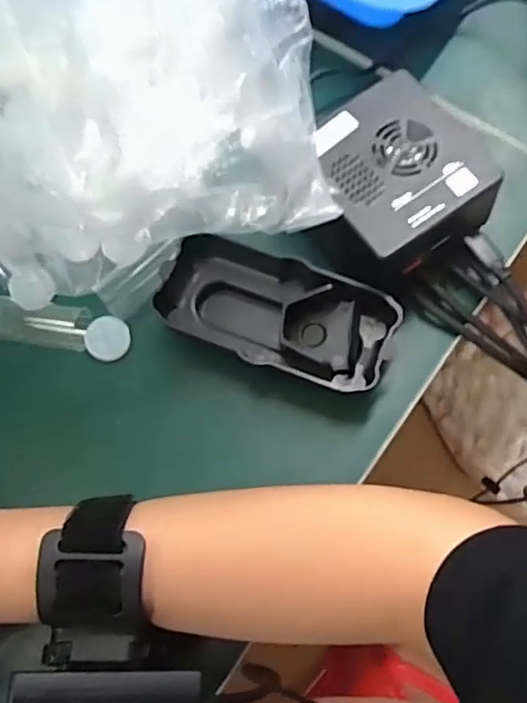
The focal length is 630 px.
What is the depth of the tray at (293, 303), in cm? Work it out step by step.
Opposite edges: (167, 276), (390, 353)
Real size: about 11.3 cm
Size in the image = sqrt((390 - 167)^2 + (353 - 276)^2) = 236 px
Depth = focal length * real size / size in the image = 630 * 11.3 / 236 = 30.2 cm
